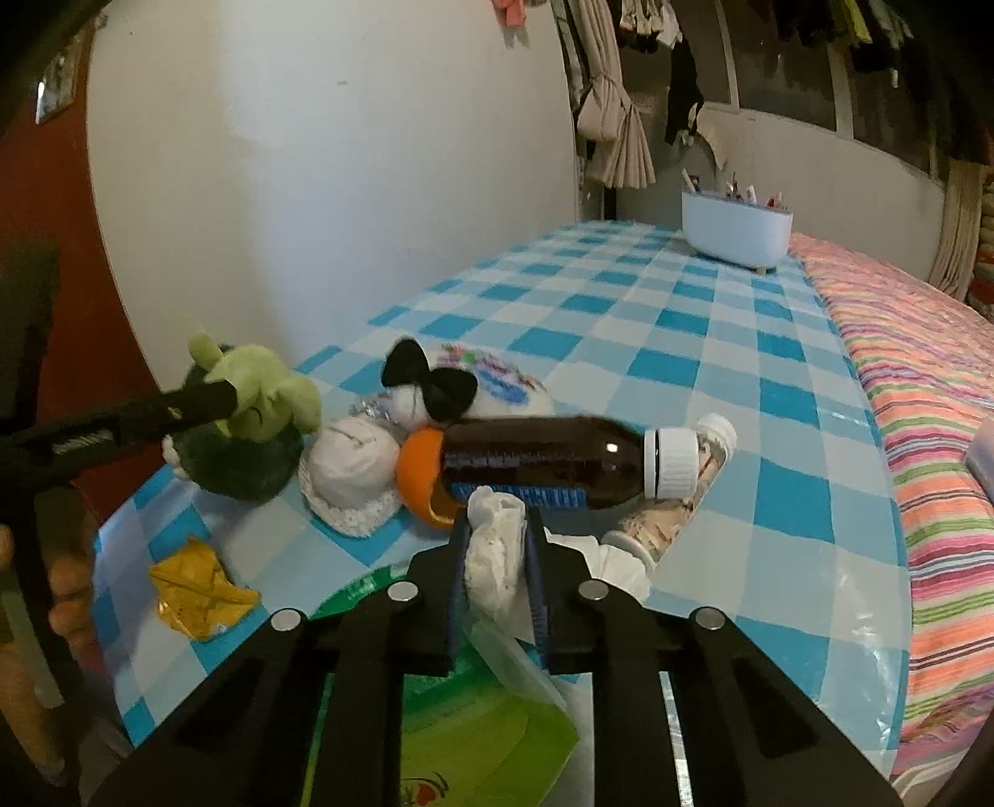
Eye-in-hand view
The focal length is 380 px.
**Question:** Hmm, which would you say is smaller in real life, the brown bottle located at [564, 464] or the white plastic bin located at [743, 233]?
**Answer:** brown bottle

**Question:** To reach where the white plastic bin located at [743, 233] sits, must the brown bottle located at [564, 464] move closer to the camera or farther from the camera?
**Answer:** farther

**Question:** Which direction, right or left, gets the brown bottle located at [564, 464] over to the white plastic bin located at [743, 233]?
**Answer:** right

**Question:** Is the brown bottle located at [564, 464] down or up from the white plastic bin located at [743, 233] as it appears in the image?
**Answer:** down

